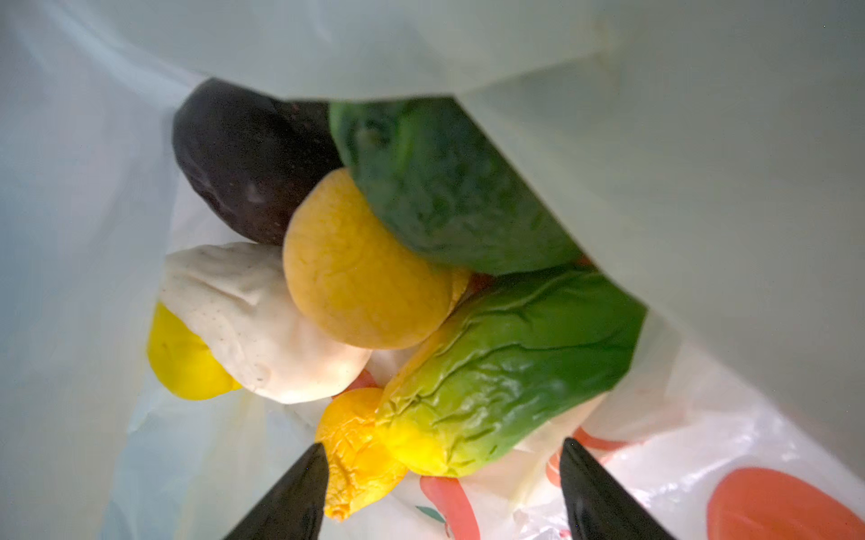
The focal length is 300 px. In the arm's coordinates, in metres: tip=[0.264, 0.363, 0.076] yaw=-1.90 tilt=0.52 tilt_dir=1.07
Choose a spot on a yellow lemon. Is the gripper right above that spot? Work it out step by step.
Yellow lemon: at (352, 261)
Spot straight below the gripper: (448, 434)
Gap right in the image ~ -0.032 m
Gap up in the image ~ 0.053 m
Image right, in the arm's axes = (cos(yaw), sin(yaw)) = (cos(-1.90), sin(-1.90)) = (-0.323, -0.946)
Image up, in the arm's axes = (-sin(yaw), cos(yaw)) = (0.946, -0.323)
Move = gap right * image right + gap up * image up = -0.032 * (-0.323, -0.946) + 0.053 * (0.946, -0.323) = (0.060, 0.013) m
Target = tip + move = (0.264, 0.363) + (0.060, 0.013) = (0.324, 0.376) m
Distance to move = sqrt(0.060**2 + 0.013**2) = 0.061 m
Lined up (within 0.02 m)? 0.061 >= 0.02, so no
